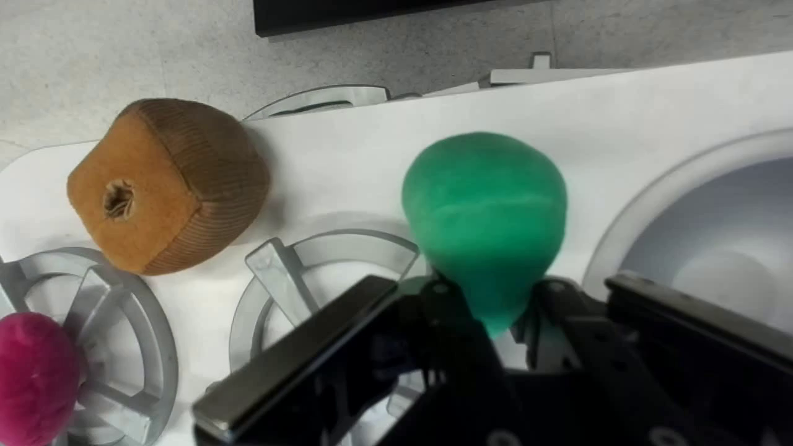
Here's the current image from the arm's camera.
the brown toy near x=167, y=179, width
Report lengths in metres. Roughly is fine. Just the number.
0.09
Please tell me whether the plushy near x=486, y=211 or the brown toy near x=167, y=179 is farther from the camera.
brown toy
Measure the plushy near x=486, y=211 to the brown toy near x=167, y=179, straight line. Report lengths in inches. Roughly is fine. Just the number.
5
